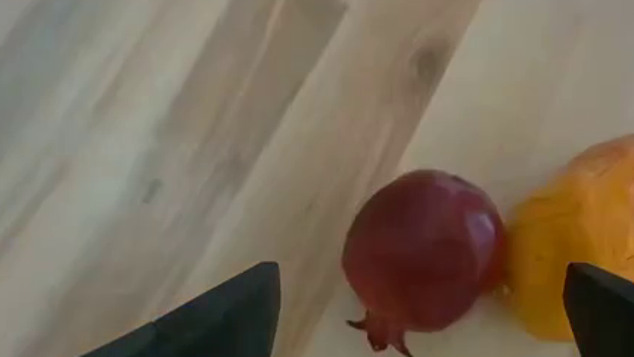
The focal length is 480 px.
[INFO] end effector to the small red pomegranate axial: 0.02 m
